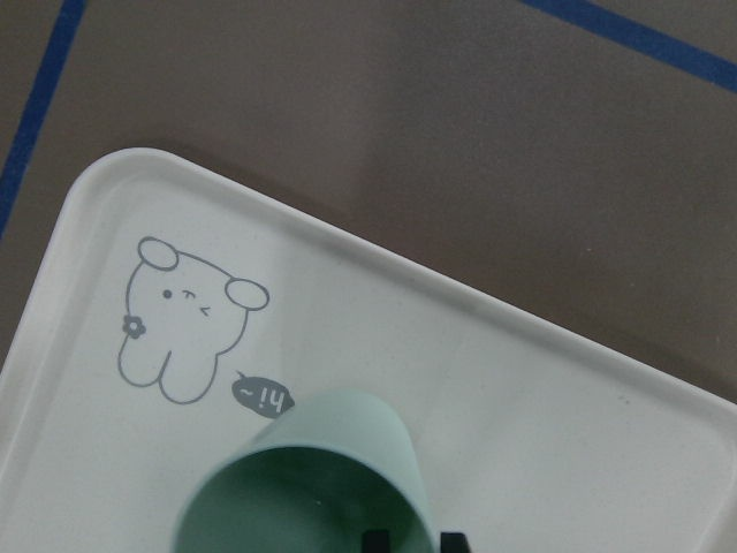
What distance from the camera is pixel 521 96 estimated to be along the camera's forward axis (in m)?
0.21

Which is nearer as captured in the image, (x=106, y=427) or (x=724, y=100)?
(x=724, y=100)

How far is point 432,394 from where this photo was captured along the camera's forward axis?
0.22 meters

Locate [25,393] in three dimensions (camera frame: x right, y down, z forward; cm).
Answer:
(-14.9, 5.2, 23.0)

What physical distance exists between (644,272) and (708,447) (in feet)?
0.26

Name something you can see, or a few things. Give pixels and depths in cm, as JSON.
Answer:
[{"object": "tray", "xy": [575, 415], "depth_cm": 22.1}, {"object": "cup", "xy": [346, 448], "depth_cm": 18.1}]

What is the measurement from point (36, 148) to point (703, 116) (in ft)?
0.90

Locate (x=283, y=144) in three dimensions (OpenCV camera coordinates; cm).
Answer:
(-3.5, -5.4, 22.0)

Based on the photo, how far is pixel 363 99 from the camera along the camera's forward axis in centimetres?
21.7

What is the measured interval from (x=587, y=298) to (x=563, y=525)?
9.7 cm

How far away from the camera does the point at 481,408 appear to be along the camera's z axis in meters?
0.22

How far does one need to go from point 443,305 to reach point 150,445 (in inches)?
5.55

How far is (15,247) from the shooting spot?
0.754ft

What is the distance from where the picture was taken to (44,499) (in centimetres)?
23.5

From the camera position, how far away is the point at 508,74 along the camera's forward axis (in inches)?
8.39

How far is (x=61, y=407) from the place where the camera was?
0.760 ft

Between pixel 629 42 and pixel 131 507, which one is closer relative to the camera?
pixel 629 42
